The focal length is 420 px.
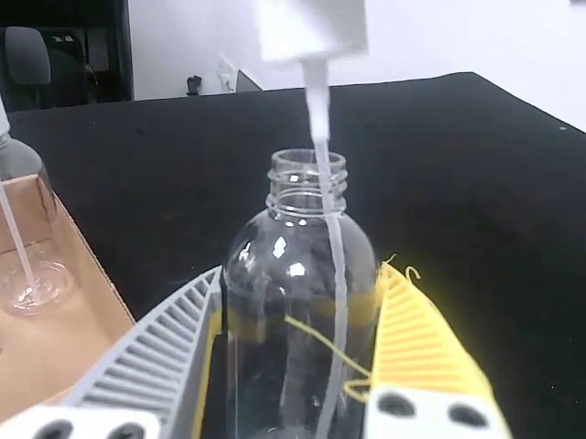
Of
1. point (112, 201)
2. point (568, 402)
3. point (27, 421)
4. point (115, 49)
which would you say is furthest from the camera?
point (115, 49)

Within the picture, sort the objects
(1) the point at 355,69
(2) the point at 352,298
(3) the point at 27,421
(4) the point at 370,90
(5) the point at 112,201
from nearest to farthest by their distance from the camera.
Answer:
1. (3) the point at 27,421
2. (2) the point at 352,298
3. (5) the point at 112,201
4. (4) the point at 370,90
5. (1) the point at 355,69

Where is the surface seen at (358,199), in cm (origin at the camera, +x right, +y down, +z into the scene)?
(7.7, -1.6, 42.7)

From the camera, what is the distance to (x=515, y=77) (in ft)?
2.520

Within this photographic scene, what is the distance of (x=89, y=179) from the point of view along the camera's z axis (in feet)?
1.258

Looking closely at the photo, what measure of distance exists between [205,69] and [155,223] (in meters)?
1.473

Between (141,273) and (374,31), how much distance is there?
2.903 feet

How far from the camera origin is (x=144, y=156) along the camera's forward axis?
42.8 cm

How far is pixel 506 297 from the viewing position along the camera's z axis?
1.118 feet

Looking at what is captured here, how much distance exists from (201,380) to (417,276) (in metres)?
0.277

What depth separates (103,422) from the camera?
7.2 cm

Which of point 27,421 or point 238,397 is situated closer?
point 27,421

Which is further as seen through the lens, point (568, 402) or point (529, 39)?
point (529, 39)

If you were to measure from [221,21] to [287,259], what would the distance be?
1587 mm

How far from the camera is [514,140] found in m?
0.618

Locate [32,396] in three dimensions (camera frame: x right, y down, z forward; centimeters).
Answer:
(-12.7, 9.2, 21.2)

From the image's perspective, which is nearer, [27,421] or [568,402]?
[27,421]

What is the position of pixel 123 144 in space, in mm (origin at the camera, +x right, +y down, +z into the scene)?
(-169, -75, 442)

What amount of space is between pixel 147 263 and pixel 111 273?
0.026 m

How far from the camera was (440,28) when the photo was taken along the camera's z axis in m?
0.853

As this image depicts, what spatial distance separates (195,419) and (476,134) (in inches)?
24.52

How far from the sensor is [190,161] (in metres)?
0.435

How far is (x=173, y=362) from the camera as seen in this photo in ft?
0.299
